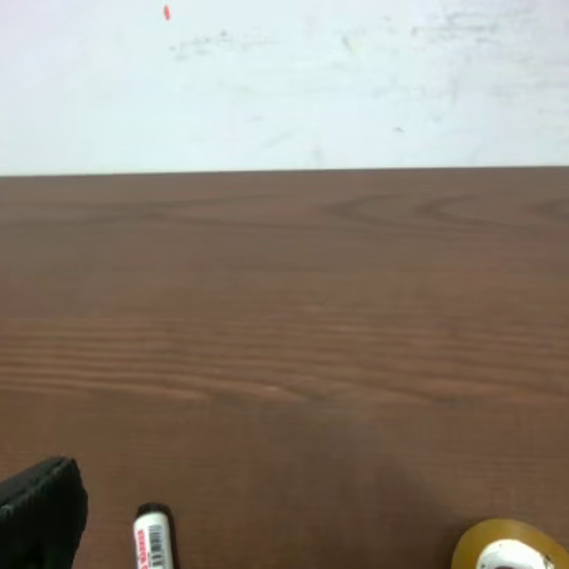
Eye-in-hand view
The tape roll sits 17.2 centimeters from the gripper's fingertips.
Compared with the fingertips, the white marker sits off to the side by 8.3 centimeters to the left.
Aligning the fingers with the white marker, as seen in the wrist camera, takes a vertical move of 13.5 centimeters down.
